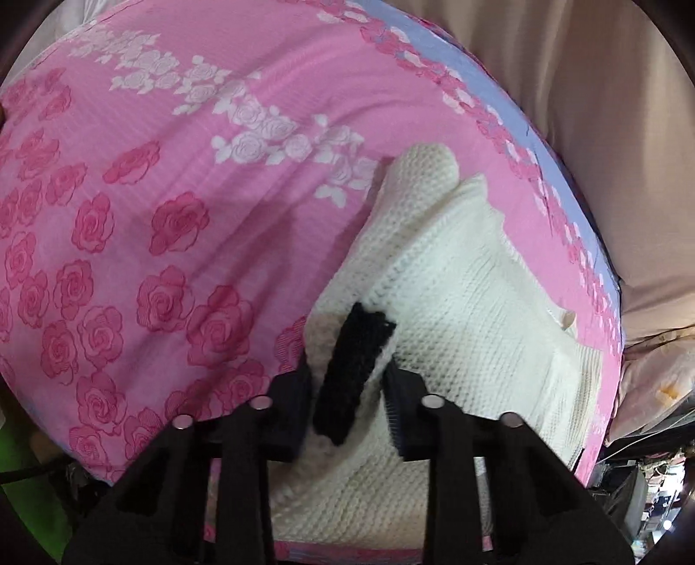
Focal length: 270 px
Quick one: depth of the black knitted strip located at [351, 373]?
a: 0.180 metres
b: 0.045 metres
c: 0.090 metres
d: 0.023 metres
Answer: c
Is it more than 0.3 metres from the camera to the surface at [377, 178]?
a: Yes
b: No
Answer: b
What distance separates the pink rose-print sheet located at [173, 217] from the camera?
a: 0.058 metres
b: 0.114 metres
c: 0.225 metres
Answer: b
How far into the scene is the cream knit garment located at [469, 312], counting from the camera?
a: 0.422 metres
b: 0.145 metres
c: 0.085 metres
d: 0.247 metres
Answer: b
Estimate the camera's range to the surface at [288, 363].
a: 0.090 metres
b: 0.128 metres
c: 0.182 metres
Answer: b
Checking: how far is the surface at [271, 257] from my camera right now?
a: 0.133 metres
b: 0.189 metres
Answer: a
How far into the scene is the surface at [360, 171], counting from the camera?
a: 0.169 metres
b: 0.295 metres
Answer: a
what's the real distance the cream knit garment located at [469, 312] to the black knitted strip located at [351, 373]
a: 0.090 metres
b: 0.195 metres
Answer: a
